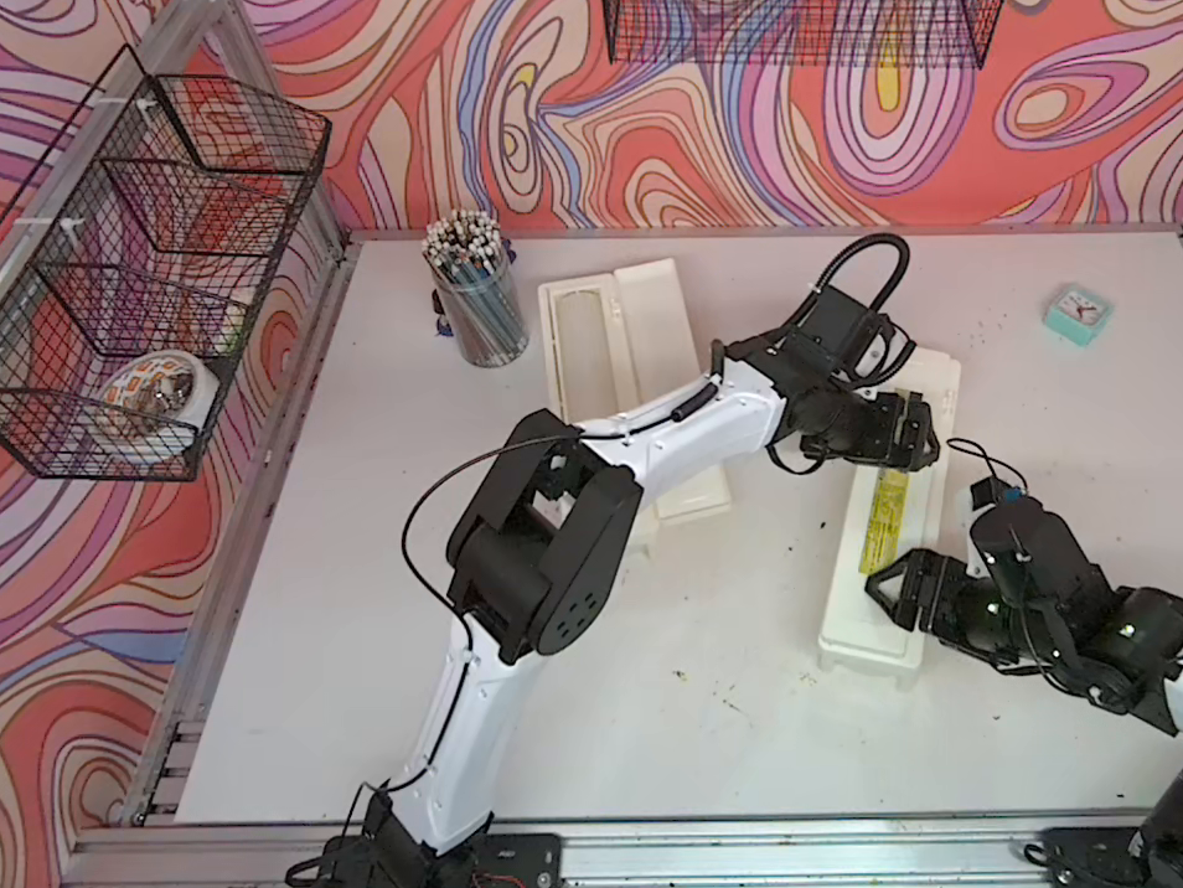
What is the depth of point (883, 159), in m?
1.187
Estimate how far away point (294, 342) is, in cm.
116.0
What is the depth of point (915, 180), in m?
1.216
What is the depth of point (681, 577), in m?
0.917
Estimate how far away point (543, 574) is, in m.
0.537
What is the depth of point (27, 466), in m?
0.683
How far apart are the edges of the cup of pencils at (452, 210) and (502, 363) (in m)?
0.197
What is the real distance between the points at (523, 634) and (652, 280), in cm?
57.6
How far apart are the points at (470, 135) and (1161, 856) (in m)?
1.017
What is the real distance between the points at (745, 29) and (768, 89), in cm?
8.4
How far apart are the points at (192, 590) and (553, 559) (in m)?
0.632
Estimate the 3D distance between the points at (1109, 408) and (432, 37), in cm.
89.3
